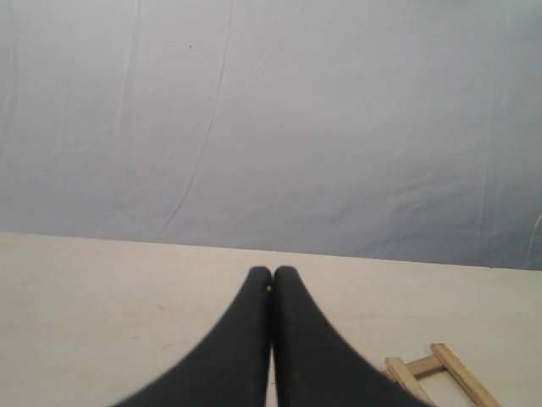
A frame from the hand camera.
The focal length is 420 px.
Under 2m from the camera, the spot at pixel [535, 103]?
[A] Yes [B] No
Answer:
A
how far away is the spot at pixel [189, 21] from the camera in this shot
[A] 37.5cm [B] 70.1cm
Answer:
B
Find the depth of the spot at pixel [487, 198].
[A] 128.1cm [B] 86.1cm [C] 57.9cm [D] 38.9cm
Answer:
B
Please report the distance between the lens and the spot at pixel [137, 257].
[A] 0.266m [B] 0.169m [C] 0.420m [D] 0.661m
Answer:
D
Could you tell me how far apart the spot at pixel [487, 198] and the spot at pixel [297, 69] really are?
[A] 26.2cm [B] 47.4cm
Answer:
B
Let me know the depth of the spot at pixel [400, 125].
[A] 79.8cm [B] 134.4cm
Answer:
A
